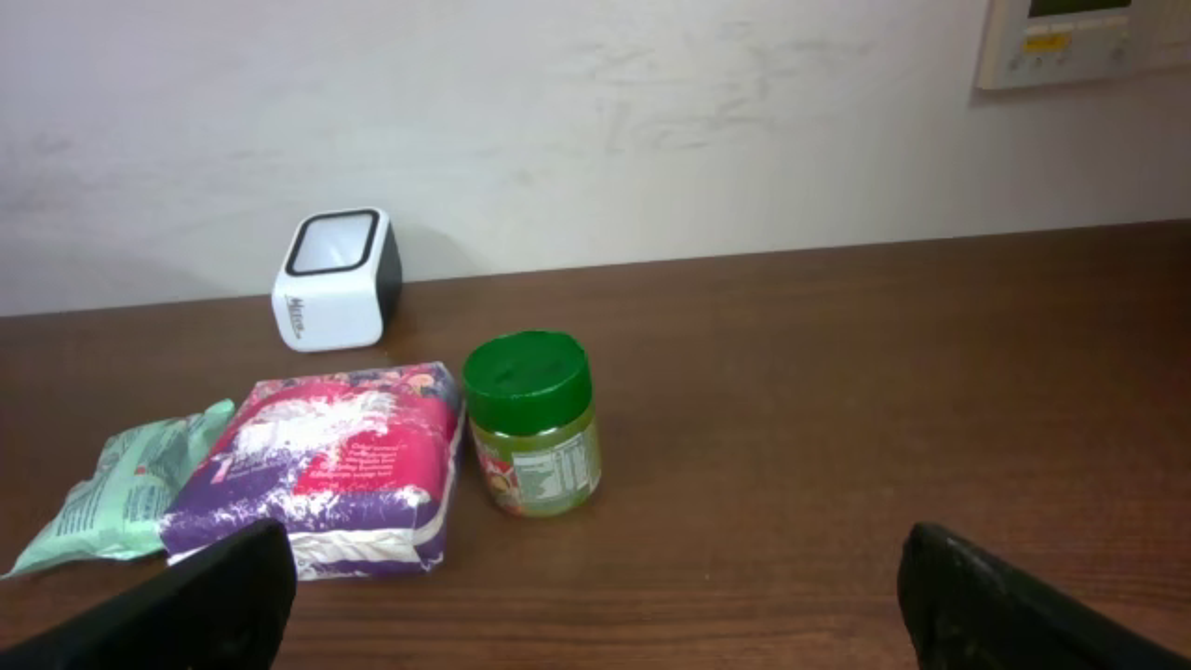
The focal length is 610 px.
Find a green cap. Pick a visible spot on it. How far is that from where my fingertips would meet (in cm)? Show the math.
Where the fingertips would meet: at (588, 554), depth ≈ 9.5 cm
Green cap: at (527, 373), depth ≈ 30.6 cm
Ahead = object depth - fingertip depth = 30.6 - 9.5 = 21.1 cm
Right of the fingertips ≈ -3.1 cm
Down from the fingertips ≈ -1.4 cm
Straight-line distance = √(ahead² + right² + down²) = √(21.1² + (-3.1)² + (-1.4)²) = 21.4 cm
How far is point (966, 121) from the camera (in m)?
0.56
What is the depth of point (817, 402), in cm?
39.9
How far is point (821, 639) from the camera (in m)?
0.26
